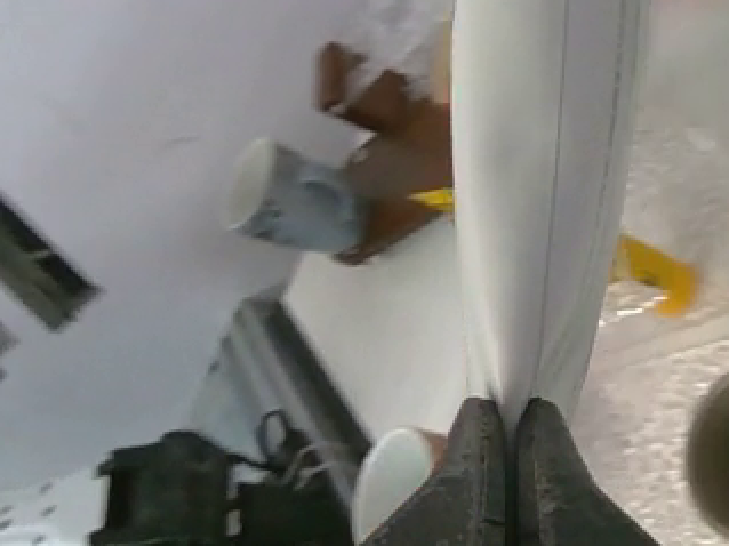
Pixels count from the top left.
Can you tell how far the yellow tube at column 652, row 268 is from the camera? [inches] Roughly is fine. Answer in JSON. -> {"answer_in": 18}
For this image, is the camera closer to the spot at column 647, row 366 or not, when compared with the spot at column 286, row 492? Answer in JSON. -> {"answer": true}
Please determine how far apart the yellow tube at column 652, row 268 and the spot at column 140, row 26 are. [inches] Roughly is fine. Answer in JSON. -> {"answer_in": 21}
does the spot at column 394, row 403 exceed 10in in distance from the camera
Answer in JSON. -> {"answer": true}
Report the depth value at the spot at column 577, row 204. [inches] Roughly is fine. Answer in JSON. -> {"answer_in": 5}
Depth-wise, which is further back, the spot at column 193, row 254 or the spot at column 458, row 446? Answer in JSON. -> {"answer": "spot at column 193, row 254"}
